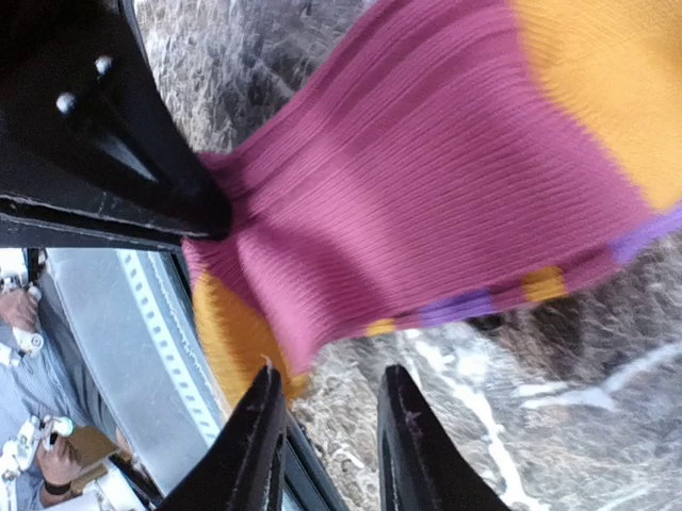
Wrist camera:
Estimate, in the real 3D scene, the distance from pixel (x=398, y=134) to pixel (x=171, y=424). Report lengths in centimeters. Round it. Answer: 32
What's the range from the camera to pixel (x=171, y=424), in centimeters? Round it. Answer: 29
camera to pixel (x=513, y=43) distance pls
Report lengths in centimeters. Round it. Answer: 6
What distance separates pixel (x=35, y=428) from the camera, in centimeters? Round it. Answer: 64
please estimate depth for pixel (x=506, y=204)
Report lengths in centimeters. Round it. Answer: 8
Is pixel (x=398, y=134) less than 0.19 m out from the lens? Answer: yes
